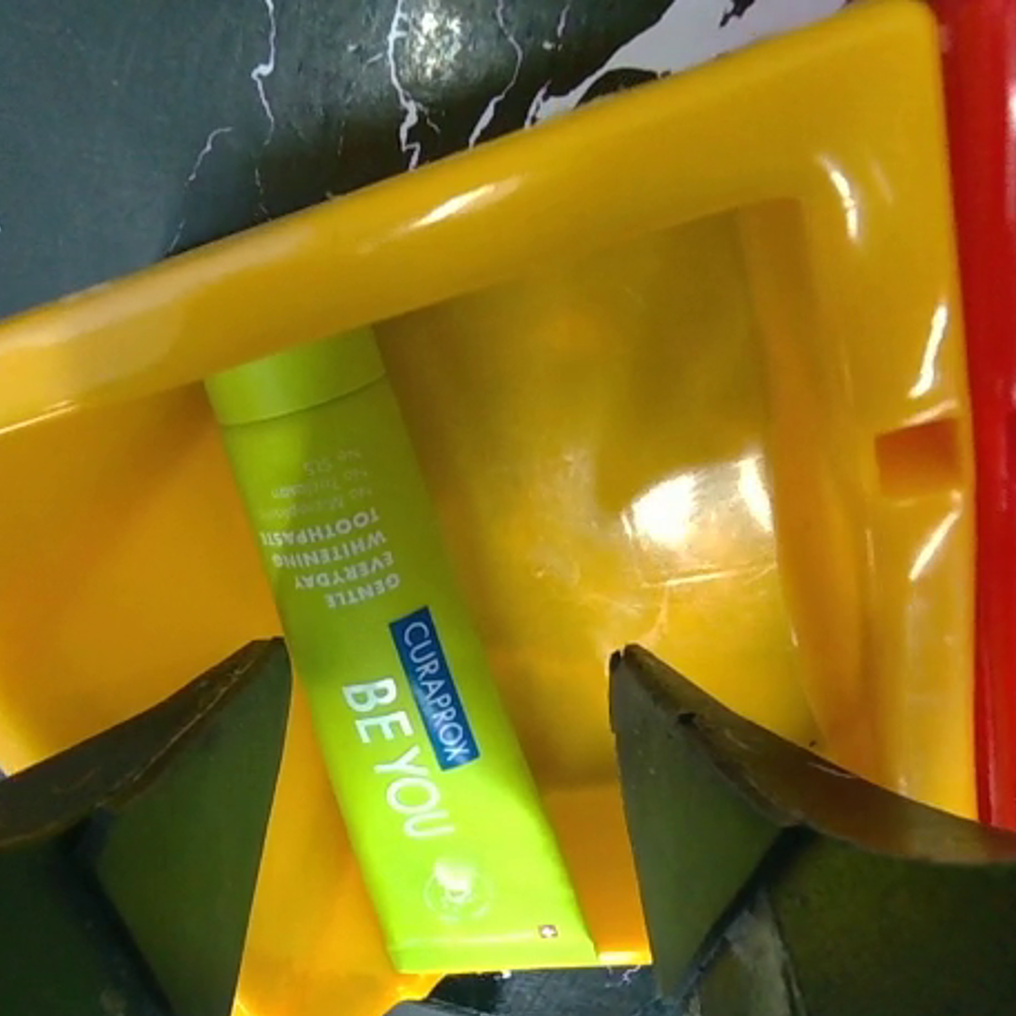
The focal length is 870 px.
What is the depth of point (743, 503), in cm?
16.3
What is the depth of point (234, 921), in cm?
11.2
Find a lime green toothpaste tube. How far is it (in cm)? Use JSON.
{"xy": [450, 834], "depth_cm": 16.0}
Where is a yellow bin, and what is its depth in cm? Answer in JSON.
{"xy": [663, 310], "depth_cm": 14.5}
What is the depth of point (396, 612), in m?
0.14
